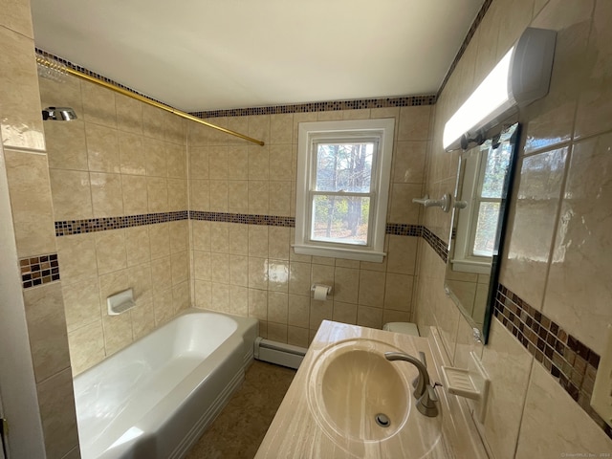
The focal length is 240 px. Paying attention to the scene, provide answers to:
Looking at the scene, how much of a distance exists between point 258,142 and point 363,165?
0.94 meters

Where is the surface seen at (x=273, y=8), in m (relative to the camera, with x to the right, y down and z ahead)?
(-0.13, -0.93, 1.03)

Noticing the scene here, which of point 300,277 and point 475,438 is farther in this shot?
point 300,277

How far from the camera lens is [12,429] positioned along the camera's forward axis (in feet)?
2.31

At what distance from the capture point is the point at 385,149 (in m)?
1.94

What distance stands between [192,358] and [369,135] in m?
2.62

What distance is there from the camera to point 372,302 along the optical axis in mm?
2137

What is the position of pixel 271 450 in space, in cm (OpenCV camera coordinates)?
(-10, 65, 72)

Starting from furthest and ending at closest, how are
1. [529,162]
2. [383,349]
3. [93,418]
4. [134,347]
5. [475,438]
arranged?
[134,347] → [93,418] → [383,349] → [475,438] → [529,162]

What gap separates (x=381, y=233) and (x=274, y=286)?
3.68ft

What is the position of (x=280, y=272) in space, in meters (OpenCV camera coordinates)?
(-0.24, 0.41, 2.35)

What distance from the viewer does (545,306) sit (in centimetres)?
47

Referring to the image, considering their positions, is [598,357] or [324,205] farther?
[324,205]

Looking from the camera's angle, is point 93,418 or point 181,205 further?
point 181,205

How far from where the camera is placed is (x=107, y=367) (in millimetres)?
1833

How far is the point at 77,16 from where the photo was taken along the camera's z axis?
3.64 feet

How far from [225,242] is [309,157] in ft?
3.89

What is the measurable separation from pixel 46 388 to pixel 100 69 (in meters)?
1.85

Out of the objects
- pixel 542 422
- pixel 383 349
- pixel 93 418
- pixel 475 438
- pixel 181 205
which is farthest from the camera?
pixel 181 205

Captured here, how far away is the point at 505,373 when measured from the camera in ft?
1.96

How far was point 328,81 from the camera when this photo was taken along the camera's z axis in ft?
5.48

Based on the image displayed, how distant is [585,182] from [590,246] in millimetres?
107

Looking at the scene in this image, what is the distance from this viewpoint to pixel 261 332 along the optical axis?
2490 mm
